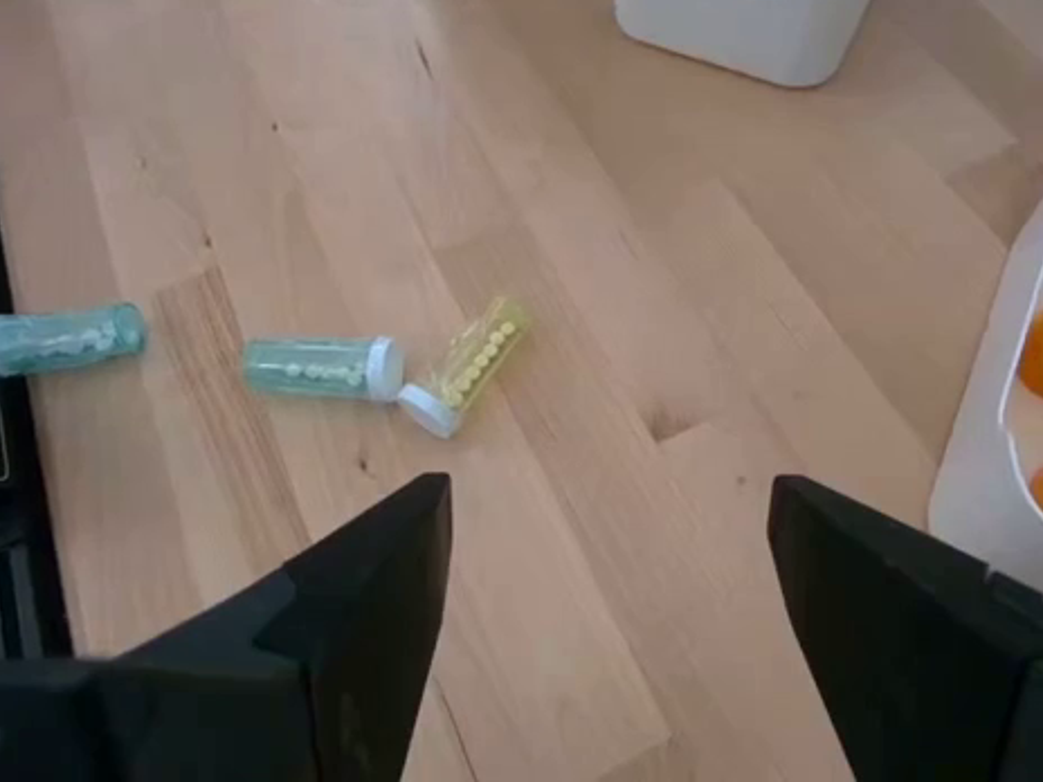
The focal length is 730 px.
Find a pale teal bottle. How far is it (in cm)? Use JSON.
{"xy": [21, 344], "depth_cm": 30.9}
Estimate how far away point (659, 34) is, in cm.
38.0
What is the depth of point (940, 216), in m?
0.341
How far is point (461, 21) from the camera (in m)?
0.410
